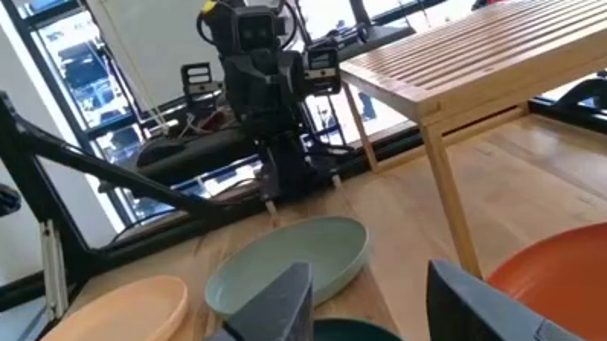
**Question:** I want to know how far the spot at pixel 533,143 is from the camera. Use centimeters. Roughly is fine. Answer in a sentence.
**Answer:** From the viewpoint of this photo, the spot at pixel 533,143 is 63 centimeters away.

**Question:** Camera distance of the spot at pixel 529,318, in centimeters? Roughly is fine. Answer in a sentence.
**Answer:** From the viewpoint of this photo, the spot at pixel 529,318 is 7 centimeters away.

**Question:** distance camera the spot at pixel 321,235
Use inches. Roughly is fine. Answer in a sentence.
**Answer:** From where the picture was taken, the spot at pixel 321,235 is about 24 inches away.

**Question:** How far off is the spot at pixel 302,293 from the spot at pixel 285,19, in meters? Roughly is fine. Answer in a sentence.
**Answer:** The real-world distance between the spot at pixel 285,19 and the spot at pixel 302,293 is approximately 0.58 meters.

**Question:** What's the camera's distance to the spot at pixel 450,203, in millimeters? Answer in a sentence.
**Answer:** The spot at pixel 450,203 has a depth from the camera of 353 millimeters.

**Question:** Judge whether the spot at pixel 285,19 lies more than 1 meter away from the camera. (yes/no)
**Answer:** No.

